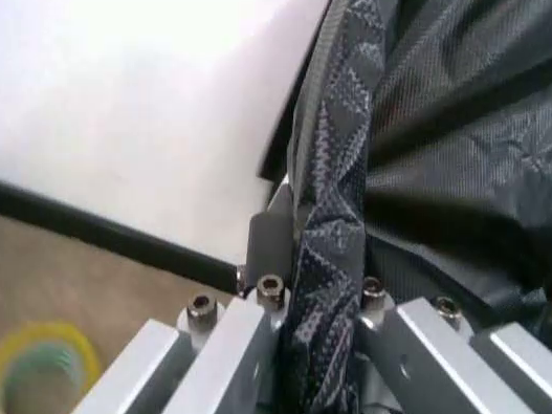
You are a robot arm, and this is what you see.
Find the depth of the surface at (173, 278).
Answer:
roughly 58.3 centimeters
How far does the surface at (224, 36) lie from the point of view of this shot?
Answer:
roughly 39.2 centimeters
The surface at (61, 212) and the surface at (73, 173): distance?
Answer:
roughly 6.3 centimeters
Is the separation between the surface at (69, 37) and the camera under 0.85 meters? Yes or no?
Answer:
yes
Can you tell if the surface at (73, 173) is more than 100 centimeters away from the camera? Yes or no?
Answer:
no
